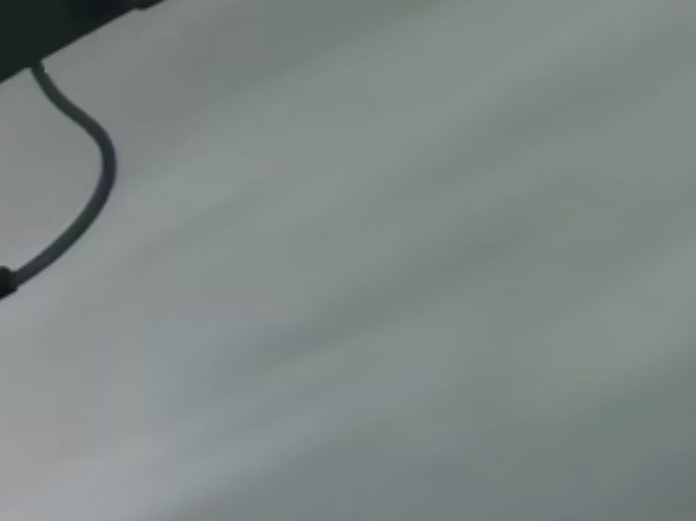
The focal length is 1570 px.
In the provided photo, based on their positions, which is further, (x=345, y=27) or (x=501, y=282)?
(x=345, y=27)

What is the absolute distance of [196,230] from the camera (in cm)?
48.6

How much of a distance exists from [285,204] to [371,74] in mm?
53

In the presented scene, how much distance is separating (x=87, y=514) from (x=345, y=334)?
86mm

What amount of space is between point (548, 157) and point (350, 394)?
0.090m

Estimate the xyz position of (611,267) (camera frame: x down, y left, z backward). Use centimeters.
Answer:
(0.2, -7.0, -41.7)

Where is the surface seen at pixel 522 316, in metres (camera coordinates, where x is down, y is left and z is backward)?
(0.015, -0.047, -0.419)

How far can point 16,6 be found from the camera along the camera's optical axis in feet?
0.880

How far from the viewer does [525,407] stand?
0.402 metres

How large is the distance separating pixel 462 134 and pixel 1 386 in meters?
0.157

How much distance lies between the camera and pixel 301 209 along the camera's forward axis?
18.65 inches

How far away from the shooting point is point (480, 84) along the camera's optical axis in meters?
0.476

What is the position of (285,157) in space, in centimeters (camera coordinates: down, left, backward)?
(-3.2, 1.9, -49.0)

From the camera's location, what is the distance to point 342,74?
50.3cm

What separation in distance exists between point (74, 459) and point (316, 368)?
0.074 metres

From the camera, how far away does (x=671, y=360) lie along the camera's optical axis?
0.393 metres

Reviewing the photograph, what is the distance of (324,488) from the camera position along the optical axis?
41.1 cm

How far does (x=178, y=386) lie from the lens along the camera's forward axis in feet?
1.478

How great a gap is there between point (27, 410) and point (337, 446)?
0.104 meters
